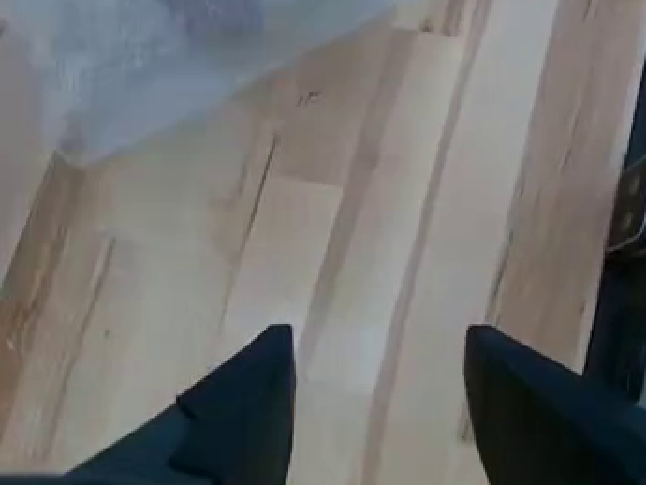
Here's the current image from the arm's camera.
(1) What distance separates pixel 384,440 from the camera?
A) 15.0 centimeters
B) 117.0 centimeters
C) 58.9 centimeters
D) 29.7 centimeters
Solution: D)
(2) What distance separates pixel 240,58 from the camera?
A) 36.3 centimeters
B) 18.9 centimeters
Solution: A)
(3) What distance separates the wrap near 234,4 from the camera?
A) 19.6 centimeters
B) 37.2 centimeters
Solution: B)
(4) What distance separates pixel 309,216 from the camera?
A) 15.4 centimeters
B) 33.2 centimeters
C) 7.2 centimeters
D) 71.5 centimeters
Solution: B)
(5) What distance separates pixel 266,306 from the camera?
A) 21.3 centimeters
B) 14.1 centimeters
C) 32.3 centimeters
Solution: C)
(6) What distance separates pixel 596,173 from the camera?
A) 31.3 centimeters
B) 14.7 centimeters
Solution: A)
